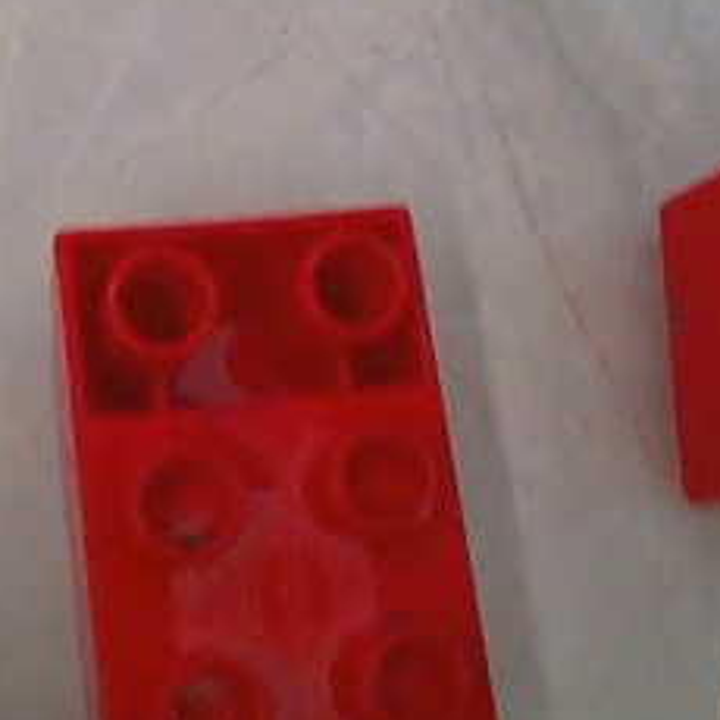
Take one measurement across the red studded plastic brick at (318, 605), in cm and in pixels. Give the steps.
Real size ~ 3.1 cm
Edge pixels: (88, 635), (470, 586)
Size in the image = sqrt((470 - 88)**2 + (635 - 586)**2) = 385 px
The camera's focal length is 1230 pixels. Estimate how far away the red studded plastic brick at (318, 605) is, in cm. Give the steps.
Distance from the camera = focal length * real size / size in the image = 1230 * 3.1 / 385 = 9.9 cm
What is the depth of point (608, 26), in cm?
14.0
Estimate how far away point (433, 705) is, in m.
0.097
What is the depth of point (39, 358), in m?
0.118
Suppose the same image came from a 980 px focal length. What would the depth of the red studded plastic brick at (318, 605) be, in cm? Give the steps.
Distance from the camera = focal length * real size / size in the image = 980 * 3.1 / 385 = 7.9 cm
